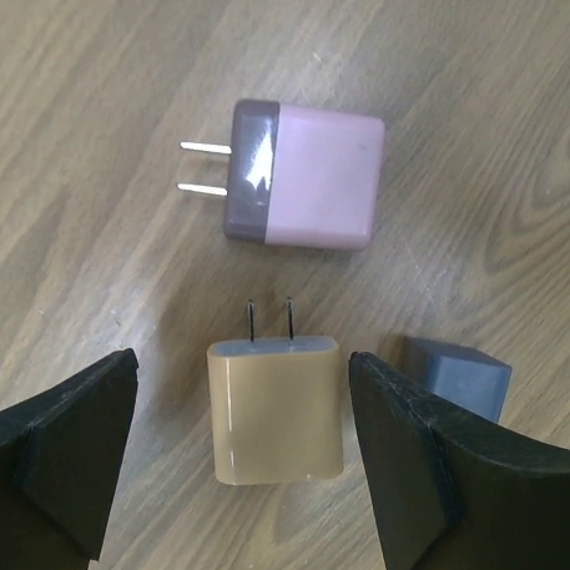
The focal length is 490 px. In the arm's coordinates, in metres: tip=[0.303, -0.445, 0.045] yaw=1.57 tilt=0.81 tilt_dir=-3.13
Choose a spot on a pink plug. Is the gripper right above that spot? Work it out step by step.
Pink plug: at (308, 175)
Where the gripper would land: (242, 359)
Error right in the picture: about 0.020 m
Error up in the picture: about 0.054 m
Picture right, in the arm's axes = (cos(yaw), sin(yaw)) = (cos(1.57), sin(1.57)) = (0.001, 1.000)
Picture up, in the arm's axes = (-sin(yaw), cos(yaw)) = (-1.000, 0.001)
Move = error right * picture right + error up * picture up = 0.020 * (0.001, 1.000) + 0.054 * (-1.000, 0.001) = (-0.054, 0.020) m
New position = tip + move = (0.303, -0.445) + (-0.054, 0.020) = (0.249, -0.425) m
Distance to move = sqrt((-0.054)^2 + 0.020^2) = 0.058 m
Lined up (within 0.02 m)? 0.058 >= 0.02, so no
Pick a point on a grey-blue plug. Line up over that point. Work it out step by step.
Grey-blue plug: at (458, 373)
Where the gripper would land: (242, 359)
Error right in the picture: about 0.066 m
Error up in the picture: about -0.005 m
Picture right, in the arm's axes = (cos(yaw), sin(yaw)) = (cos(1.57), sin(1.57)) = (0.001, 1.000)
Picture up, in the arm's axes = (-sin(yaw), cos(yaw)) = (-1.000, 0.001)
Move = error right * picture right + error up * picture up = 0.066 * (0.001, 1.000) + (-0.005) * (-1.000, 0.001) = (0.005, 0.066) m
New position = tip + move = (0.303, -0.445) + (0.005, 0.066) = (0.308, -0.379) m
Distance to move = sqrt(0.005^2 + 0.066^2) = 0.066 m
Already lined up (within 0.02 m)? 0.066 >= 0.02, so no
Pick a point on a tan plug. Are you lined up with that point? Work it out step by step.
Tan plug: at (275, 409)
Where the gripper would land: (242, 359)
Error right in the picture: about 0.010 m
Error up in the picture: about -0.016 m
Picture right, in the arm's axes = (cos(yaw), sin(yaw)) = (cos(1.57), sin(1.57)) = (0.001, 1.000)
Picture up, in the arm's axes = (-sin(yaw), cos(yaw)) = (-1.000, 0.001)
Move = error right * picture right + error up * picture up = 0.010 * (0.001, 1.000) + (-0.016) * (-1.000, 0.001) = (0.016, 0.010) m
New position = tip + move = (0.303, -0.445) + (0.016, 0.010) = (0.319, -0.435) m
Distance to move = sqrt(0.016^2 + 0.010^2) = 0.019 m
Lined up (within 0.02 m)? 0.019 < 0.02, so yes
